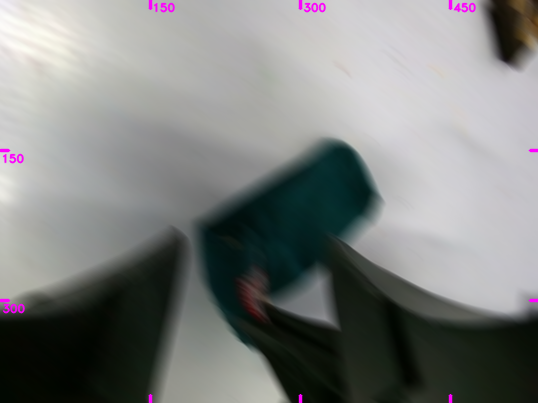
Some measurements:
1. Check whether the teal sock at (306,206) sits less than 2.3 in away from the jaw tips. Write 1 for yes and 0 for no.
0
